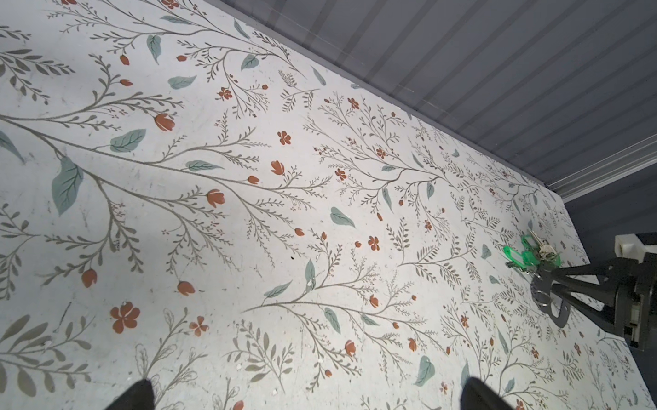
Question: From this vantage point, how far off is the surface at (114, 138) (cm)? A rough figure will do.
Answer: about 22 cm

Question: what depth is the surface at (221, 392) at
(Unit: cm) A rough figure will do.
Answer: about 19 cm

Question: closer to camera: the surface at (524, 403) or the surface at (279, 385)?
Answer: the surface at (279, 385)

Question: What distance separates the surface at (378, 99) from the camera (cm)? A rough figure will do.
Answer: about 48 cm

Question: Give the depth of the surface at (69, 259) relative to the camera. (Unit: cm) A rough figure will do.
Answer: about 18 cm

